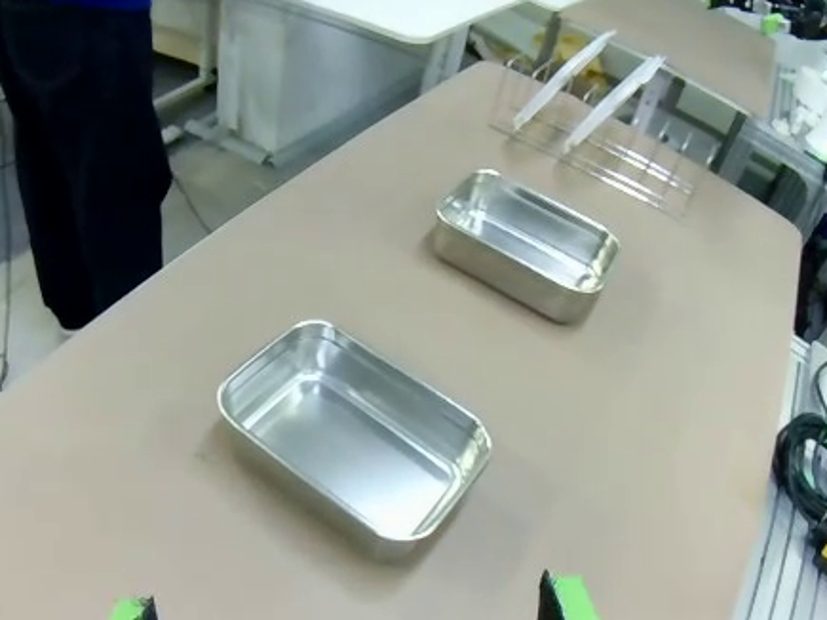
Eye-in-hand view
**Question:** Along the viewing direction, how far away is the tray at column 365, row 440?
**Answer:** 54.8 cm

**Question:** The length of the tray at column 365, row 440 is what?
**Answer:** 18.7 cm

